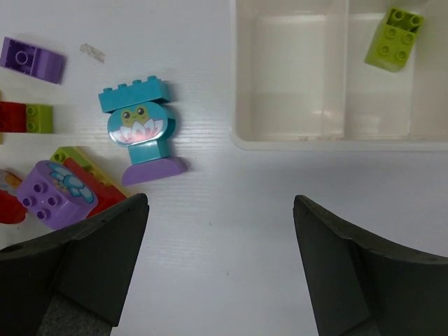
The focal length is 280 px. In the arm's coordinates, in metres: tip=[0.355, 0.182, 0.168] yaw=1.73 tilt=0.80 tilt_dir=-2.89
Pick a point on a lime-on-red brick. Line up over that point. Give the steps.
Lime-on-red brick: at (12, 112)
Going straight down, the gripper lands at: (240, 173)
Offset right in the picture ≈ -0.230 m
Offset up in the picture ≈ 0.064 m
Picture right, in the arm's axes = (cos(yaw), sin(yaw)) = (cos(1.73), sin(1.73)) = (-0.159, 0.987)
Picture up, in the arm's axes = (-sin(yaw), cos(yaw)) = (-0.987, -0.159)
Move = offset right * picture right + offset up * picture up = -0.230 * (-0.159, 0.987) + 0.064 * (-0.987, -0.159) = (-0.027, -0.237) m
New position = tip + move = (0.355, 0.182) + (-0.027, -0.237) = (0.328, -0.055) m
Distance to move = sqrt((-0.027)^2 + (-0.237)^2) = 0.239 m
Lined up to begin with (within 0.02 m)? 0.239 >= 0.02, so no
